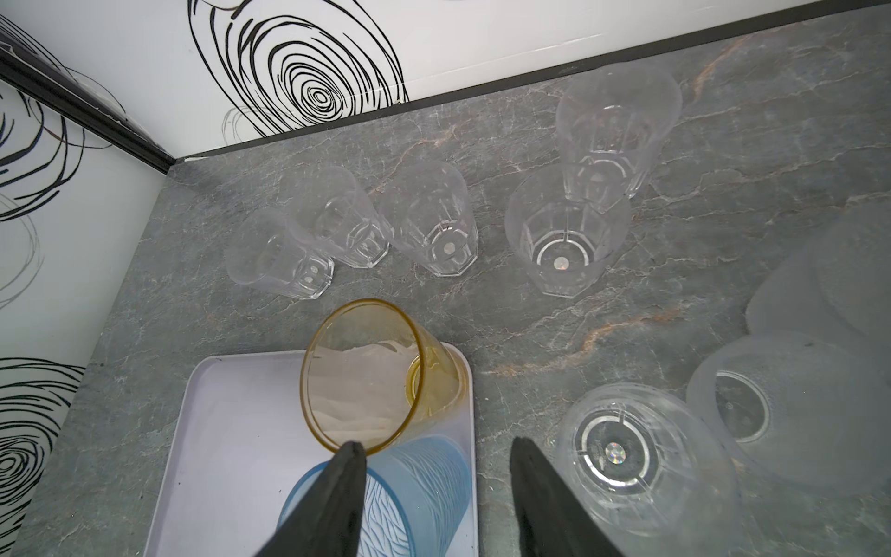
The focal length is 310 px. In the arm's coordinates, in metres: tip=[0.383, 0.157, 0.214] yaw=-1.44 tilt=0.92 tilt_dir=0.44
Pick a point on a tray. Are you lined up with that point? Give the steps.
Tray: pixel (246, 447)
Going straight down, the gripper lands at: (518, 428)
Offset right in the image ≈ -0.308 m
Offset up in the image ≈ -0.022 m
Image right, in the arm's axes = (cos(yaw), sin(yaw)) = (cos(-1.44), sin(-1.44)) = (0.130, -0.991)
Image up, in the arm's axes = (-sin(yaw), cos(yaw)) = (0.991, 0.130)
Move = offset right × image right + offset up × image up = -0.308 × (0.130, -0.991) + (-0.022) × (0.991, 0.130) = (-0.062, 0.302) m
New position = tip + move = (0.383, 0.157) + (-0.062, 0.302) = (0.321, 0.459) m
Distance to move = √((-0.062)² + 0.302²) = 0.308 m
Lined up (within 0.02 m)? 0.308 ≥ 0.02, so no
